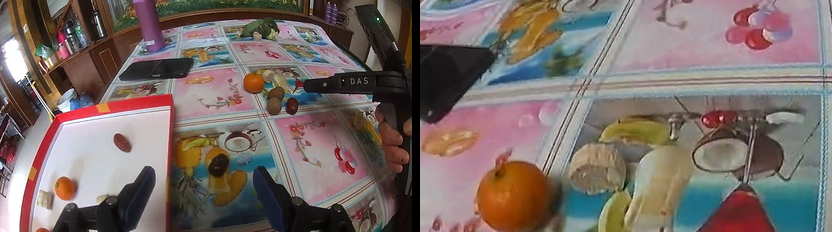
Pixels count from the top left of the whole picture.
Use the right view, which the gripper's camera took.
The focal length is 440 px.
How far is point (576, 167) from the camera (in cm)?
19.4
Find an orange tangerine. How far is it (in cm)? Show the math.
Position in the image: (514, 197)
Edges: (494, 230), (539, 169)
Size in pixels = sqrt((539 - 494)**2 + (230 - 169)**2) = 76 px
Actual size ~ 3.5 cm
Distance = focal length * actual size / size in pixels = 440 * 3.5 / 76 = 20.3 cm
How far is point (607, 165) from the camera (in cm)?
19.1
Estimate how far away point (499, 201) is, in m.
0.19
